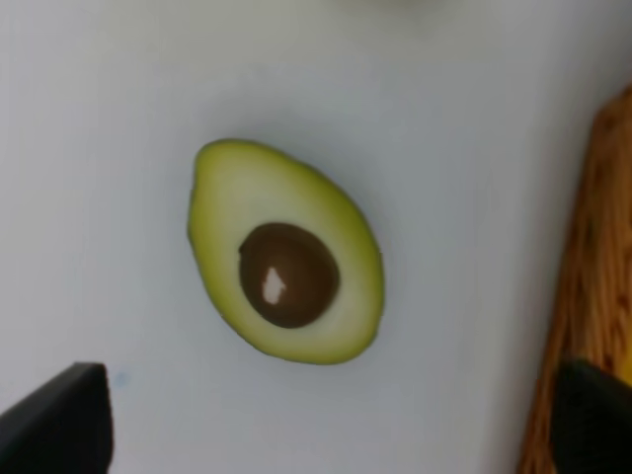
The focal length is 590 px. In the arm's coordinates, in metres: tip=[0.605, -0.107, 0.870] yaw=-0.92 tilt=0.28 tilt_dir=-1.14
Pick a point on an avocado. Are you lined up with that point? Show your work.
Avocado: pixel (286, 251)
Spot straight below the gripper: (254, 214)
Gap right in the picture ≈ 0.009 m
Gap up in the picture ≈ -0.010 m
Picture right, in the arm's axes = (cos(yaw), sin(yaw)) = (cos(-0.92), sin(-0.92)) = (0.606, -0.796)
Picture up, in the arm's axes = (-sin(yaw), cos(yaw)) = (0.796, 0.606)
Move = gap right · picture right + gap up · picture up = 0.009 · (0.606, -0.796) + (-0.010) · (0.796, 0.606) = (-0.003, -0.013) m
Target = tip + move = (0.605, -0.107) + (-0.003, -0.013) = (0.602, -0.120) m
Distance to move = √((-0.003)² + (-0.013)²) = 0.013 m
Lined up (within 0.02 m)? 0.013 < 0.02, so yes
